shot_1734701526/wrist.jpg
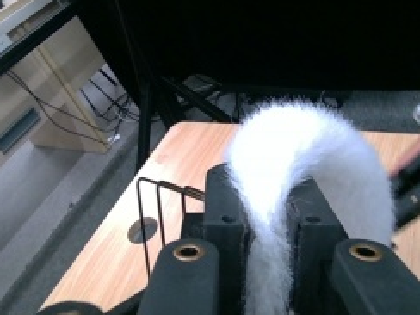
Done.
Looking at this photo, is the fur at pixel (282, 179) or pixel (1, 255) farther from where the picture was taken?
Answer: pixel (1, 255)
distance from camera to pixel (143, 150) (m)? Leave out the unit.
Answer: 1.58
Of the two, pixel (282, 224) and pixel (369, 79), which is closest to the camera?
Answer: pixel (282, 224)
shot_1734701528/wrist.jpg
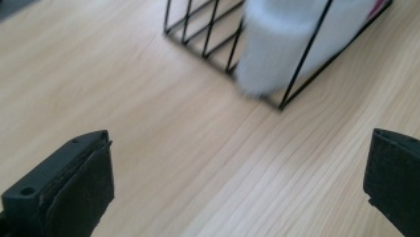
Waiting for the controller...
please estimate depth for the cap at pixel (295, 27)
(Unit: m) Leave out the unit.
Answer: 0.21
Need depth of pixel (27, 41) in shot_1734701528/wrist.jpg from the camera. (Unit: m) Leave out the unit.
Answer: 0.33
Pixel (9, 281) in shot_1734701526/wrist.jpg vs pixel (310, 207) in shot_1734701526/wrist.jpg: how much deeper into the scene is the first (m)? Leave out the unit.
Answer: 1.33
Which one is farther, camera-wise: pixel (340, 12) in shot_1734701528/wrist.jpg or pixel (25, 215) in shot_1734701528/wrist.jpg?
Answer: pixel (340, 12) in shot_1734701528/wrist.jpg
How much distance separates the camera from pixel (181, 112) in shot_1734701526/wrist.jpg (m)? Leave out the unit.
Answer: 1.77
